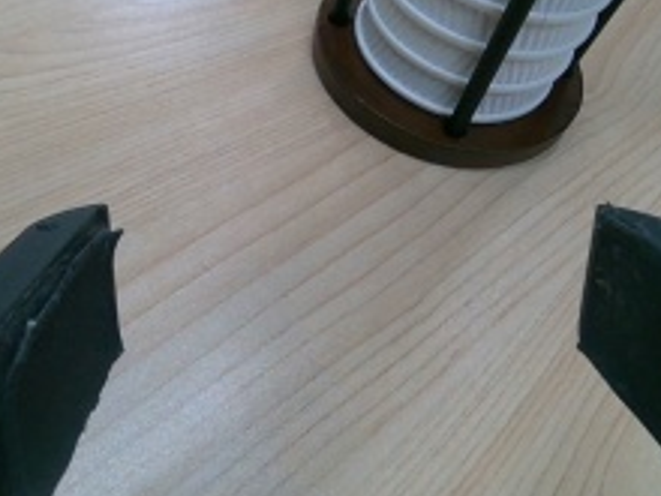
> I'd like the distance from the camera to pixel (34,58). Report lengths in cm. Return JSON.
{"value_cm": 21.5}
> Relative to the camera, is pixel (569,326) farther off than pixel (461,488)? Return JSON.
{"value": true}
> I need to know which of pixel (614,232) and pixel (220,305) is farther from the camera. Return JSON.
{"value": "pixel (220,305)"}
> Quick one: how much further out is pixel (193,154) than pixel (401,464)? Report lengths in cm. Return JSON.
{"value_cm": 3.6}
